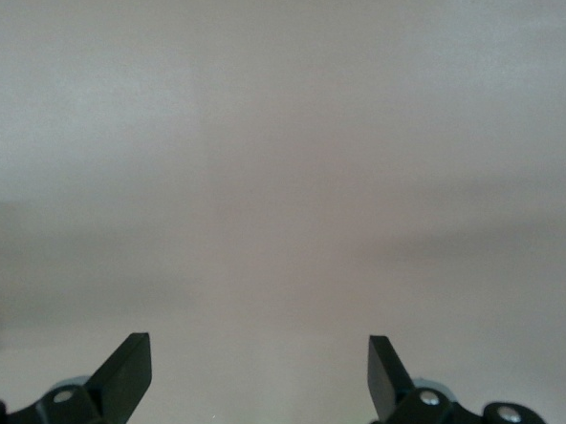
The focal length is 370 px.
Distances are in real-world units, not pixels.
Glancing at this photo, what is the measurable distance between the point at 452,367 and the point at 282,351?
283mm

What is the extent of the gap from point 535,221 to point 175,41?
22.99 inches

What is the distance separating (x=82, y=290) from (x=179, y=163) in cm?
27.0

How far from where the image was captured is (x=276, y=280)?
1.916ft

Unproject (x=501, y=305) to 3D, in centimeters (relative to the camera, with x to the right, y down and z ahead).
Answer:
(34.6, 14.7, 57.6)

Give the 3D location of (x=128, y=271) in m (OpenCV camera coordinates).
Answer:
(-0.246, 0.095, 0.592)

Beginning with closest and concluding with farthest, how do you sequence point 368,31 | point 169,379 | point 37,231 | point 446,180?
point 368,31, point 446,180, point 37,231, point 169,379

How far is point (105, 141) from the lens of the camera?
1.788 feet

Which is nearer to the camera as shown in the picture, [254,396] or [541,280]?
[541,280]

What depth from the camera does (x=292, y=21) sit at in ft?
1.63

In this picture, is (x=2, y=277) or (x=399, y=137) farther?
(x=2, y=277)

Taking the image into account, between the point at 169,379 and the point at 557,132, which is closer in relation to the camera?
the point at 557,132

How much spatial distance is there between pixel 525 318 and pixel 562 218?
16.8 centimetres

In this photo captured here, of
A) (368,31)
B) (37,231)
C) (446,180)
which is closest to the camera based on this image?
(368,31)

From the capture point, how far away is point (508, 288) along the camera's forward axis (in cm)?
57.0

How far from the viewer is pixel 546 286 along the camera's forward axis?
566 mm

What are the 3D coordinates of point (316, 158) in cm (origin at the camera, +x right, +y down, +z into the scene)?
(4.9, -7.9, 53.7)

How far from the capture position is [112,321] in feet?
2.01

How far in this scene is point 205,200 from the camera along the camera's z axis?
22.01 inches

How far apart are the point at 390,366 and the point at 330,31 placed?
47.8 cm

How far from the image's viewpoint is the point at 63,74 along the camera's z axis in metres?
0.53

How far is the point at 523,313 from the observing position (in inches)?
22.76

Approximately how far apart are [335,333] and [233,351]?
0.17 metres
